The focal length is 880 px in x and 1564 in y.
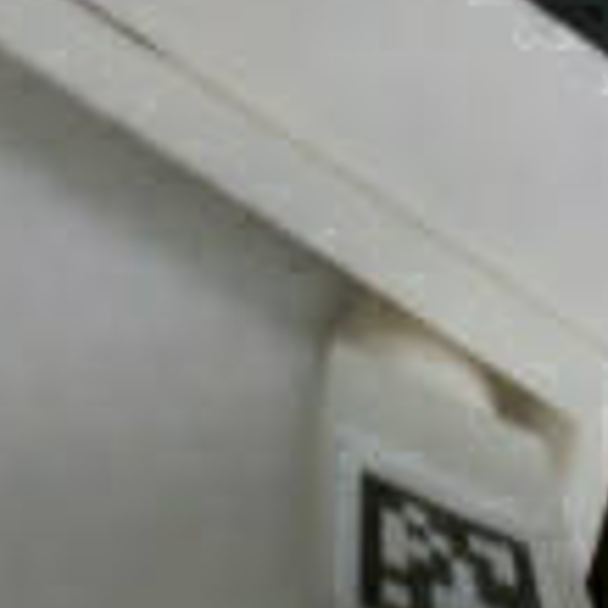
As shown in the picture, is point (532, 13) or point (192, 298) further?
point (192, 298)

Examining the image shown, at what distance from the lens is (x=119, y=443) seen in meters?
0.156

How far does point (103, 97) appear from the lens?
120 mm

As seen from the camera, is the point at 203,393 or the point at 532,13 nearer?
the point at 532,13

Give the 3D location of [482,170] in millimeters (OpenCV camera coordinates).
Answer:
(24, -10, 117)

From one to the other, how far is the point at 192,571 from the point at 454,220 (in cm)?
6.6

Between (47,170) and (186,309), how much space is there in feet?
0.084

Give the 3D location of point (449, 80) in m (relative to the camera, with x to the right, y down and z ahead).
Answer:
(0.019, -0.017, 0.116)

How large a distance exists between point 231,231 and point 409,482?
2.32 inches

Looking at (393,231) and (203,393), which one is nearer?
(393,231)

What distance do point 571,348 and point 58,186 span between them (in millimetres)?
85

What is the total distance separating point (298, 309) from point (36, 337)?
44 mm

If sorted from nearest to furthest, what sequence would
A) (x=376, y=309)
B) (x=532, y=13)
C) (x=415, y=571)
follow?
(x=415, y=571)
(x=532, y=13)
(x=376, y=309)

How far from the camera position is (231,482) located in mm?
156

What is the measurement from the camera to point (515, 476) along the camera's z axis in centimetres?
11.0

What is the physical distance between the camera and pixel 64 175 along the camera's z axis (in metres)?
0.151

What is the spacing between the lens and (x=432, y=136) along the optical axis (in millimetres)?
117

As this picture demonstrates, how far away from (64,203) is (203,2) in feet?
0.149

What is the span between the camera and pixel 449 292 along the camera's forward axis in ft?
0.394

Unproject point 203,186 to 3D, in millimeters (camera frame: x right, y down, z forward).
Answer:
(-17, -11, 149)

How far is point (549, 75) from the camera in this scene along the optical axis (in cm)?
11.4

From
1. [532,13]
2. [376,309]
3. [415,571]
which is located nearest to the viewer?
[415,571]

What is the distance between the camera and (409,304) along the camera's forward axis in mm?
121
